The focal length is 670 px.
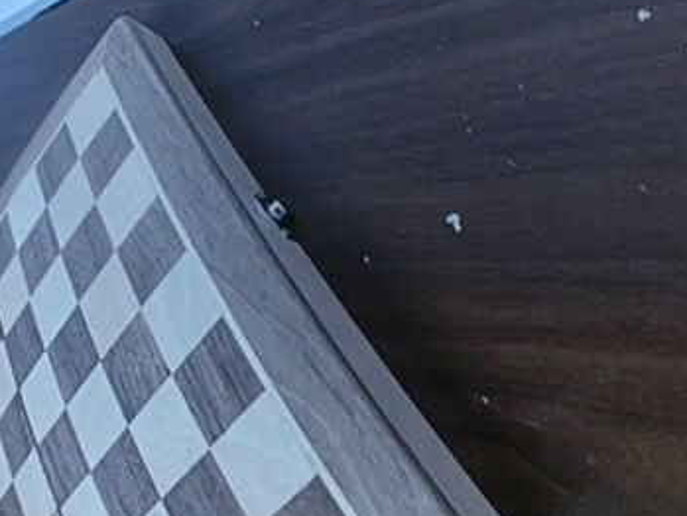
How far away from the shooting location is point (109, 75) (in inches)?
11.34

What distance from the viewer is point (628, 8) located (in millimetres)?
181

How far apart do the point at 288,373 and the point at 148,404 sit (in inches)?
2.52

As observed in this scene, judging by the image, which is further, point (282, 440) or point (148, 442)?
point (148, 442)

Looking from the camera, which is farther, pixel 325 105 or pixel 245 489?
pixel 325 105

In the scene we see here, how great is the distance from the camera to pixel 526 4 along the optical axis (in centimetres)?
20.2

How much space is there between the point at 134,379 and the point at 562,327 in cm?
14.8

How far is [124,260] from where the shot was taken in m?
0.248

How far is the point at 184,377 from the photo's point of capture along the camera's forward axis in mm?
217

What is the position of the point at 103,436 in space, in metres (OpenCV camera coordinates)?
(-0.091, 0.067, 0.235)

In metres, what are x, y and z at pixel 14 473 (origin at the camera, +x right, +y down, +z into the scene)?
(-0.150, 0.097, 0.268)

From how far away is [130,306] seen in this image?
240mm

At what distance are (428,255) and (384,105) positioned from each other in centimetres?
5.7

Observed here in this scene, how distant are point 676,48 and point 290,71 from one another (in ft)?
0.479

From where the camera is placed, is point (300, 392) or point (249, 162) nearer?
point (300, 392)

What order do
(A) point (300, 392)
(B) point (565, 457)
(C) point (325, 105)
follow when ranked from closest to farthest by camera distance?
(B) point (565, 457)
(A) point (300, 392)
(C) point (325, 105)

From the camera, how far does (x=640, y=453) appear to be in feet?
0.507

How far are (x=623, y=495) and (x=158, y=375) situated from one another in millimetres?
153

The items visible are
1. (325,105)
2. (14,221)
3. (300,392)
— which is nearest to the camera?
(300,392)

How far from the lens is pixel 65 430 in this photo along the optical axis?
250 millimetres

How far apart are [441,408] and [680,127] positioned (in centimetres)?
10.5

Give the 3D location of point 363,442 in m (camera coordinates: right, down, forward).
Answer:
(0.005, 0.049, 0.173)

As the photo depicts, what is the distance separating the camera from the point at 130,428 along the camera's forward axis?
22.8cm
